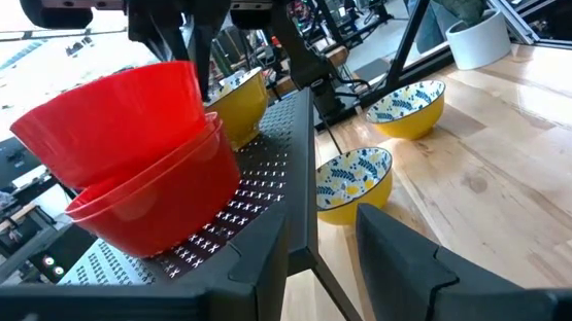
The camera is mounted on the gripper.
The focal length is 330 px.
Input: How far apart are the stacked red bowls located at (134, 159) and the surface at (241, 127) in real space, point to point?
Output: 16.1 centimeters
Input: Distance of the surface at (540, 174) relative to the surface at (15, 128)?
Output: 39.2 centimeters
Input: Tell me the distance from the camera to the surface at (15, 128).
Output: 17.2 centimeters
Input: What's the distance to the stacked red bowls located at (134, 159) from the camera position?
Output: 18.6 centimeters
